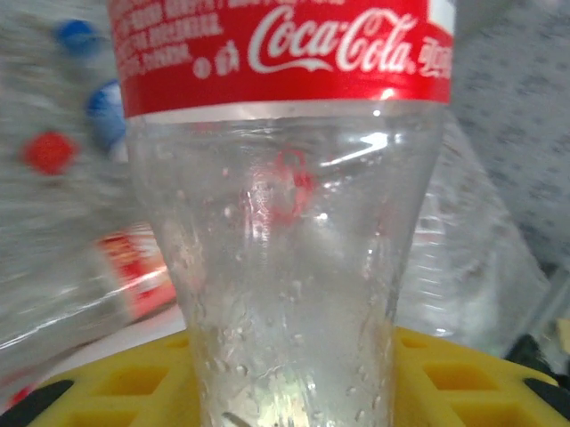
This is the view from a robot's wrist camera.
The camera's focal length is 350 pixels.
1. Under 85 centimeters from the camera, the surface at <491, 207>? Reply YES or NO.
YES
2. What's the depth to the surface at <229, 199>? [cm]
approximately 6.9 centimeters
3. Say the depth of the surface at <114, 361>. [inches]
approximately 2.8 inches
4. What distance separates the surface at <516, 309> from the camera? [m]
approximately 0.512 meters
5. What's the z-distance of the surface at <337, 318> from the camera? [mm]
approximately 67 millimeters
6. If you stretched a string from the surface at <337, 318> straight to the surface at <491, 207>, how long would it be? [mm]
approximately 599 millimeters
